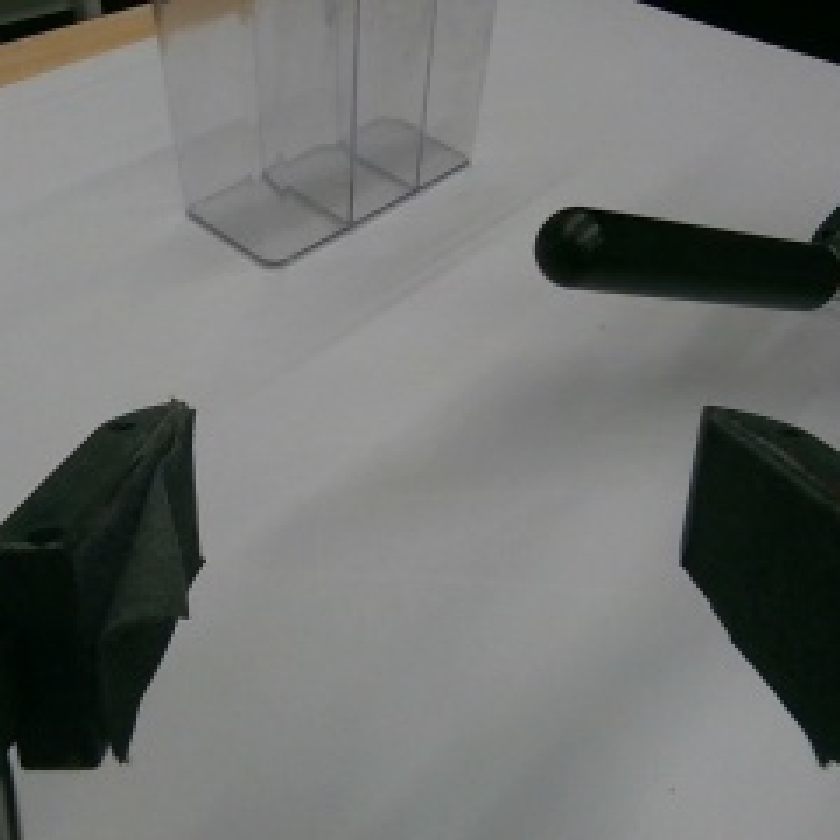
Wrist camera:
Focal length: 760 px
the brush handle located at (691, 264) width estimate (cm) = 1.5
the brush handle located at (691, 264) depth (cm) = 16.0
